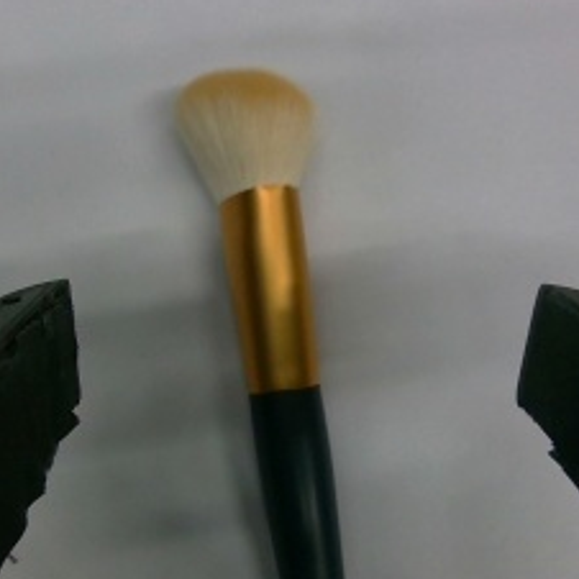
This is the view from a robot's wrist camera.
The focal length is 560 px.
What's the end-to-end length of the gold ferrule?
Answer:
4.6cm
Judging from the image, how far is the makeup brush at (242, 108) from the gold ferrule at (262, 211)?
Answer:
2.3cm
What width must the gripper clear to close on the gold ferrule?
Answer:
1.8cm
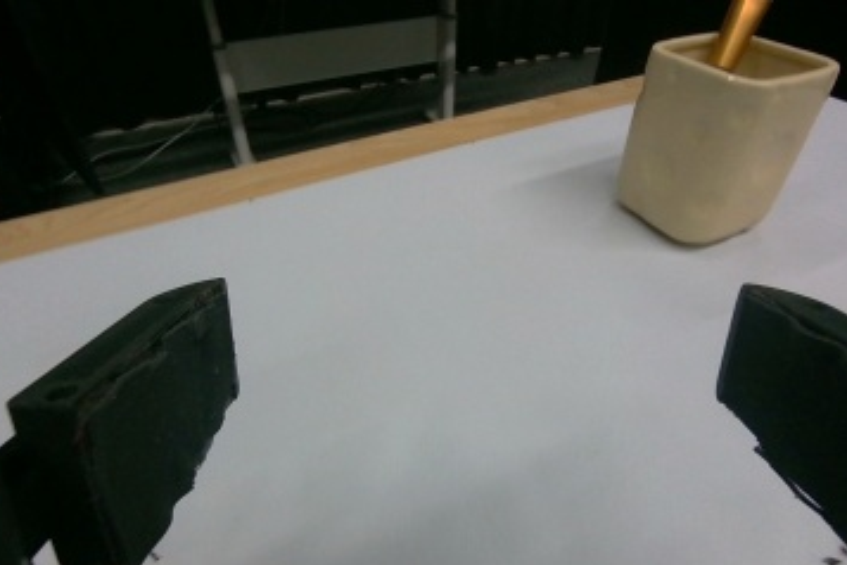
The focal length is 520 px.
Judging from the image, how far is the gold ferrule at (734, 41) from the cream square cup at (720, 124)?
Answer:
8.1cm
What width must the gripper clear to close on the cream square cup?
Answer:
10.0cm
